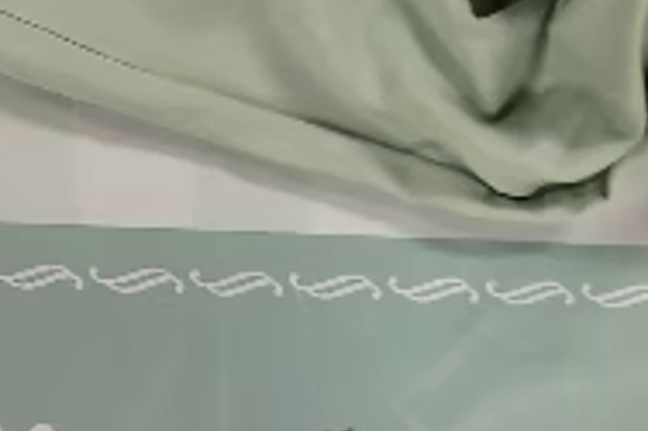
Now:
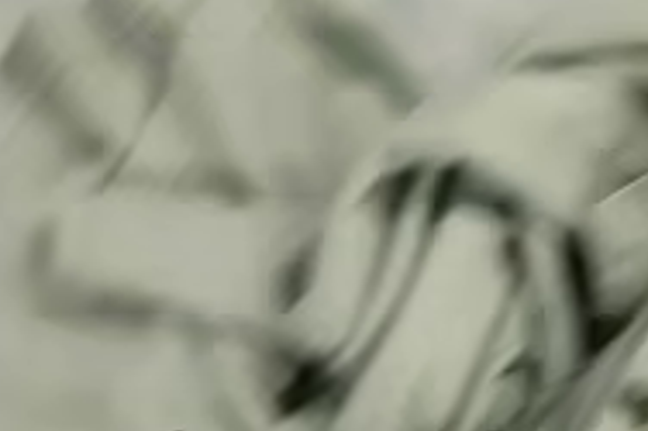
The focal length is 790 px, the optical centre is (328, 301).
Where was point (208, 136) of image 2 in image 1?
out of view
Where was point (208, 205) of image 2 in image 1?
out of view
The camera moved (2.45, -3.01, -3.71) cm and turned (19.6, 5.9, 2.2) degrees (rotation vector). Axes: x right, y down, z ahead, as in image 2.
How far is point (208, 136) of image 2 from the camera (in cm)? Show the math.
In image 1: out of view, so can't triangulate
Depth: about 32.2 cm
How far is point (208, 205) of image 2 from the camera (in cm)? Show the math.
In image 1: out of view, so can't triangulate
Depth: about 32.3 cm
